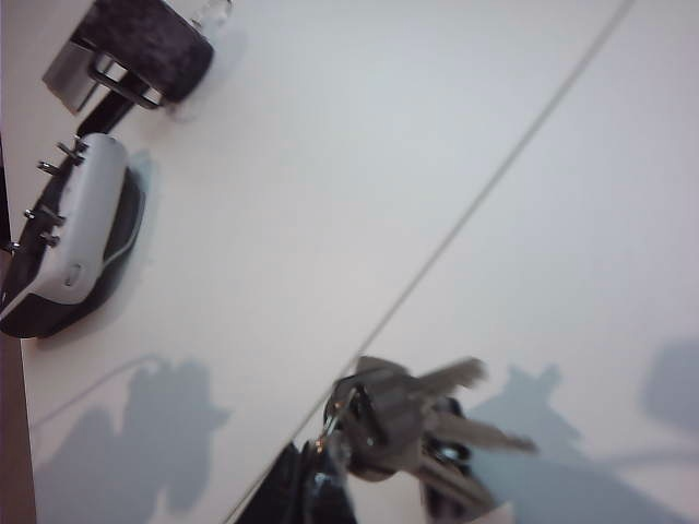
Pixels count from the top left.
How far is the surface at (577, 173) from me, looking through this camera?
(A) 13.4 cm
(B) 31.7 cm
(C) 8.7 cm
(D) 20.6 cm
D
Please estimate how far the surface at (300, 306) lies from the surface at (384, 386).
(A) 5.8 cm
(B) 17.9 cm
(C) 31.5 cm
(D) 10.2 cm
B
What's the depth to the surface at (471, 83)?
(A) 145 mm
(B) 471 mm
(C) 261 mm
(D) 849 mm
C
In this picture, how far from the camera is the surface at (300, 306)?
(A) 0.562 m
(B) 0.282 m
B
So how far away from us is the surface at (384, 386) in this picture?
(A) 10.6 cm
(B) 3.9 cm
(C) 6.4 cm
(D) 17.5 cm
A
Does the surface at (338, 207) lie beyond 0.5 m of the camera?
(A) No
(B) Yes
A
